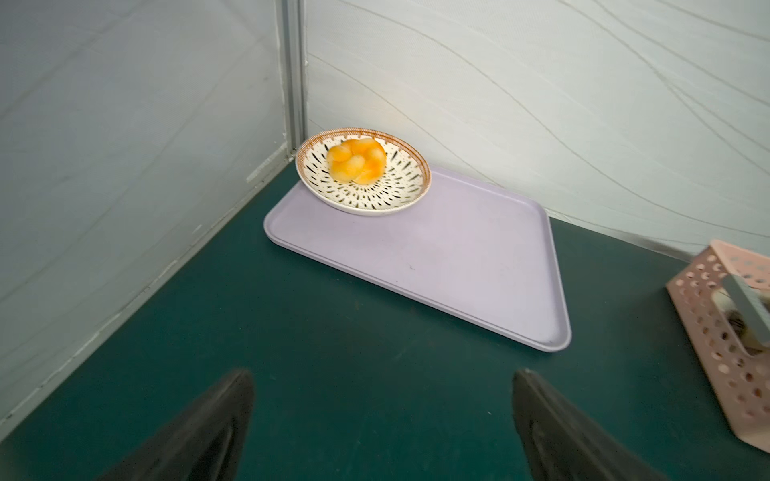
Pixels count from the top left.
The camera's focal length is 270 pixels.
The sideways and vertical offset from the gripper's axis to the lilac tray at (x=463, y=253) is 4.4 inches to the right and 3.9 inches down.
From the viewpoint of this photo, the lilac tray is 14.4 inches away.
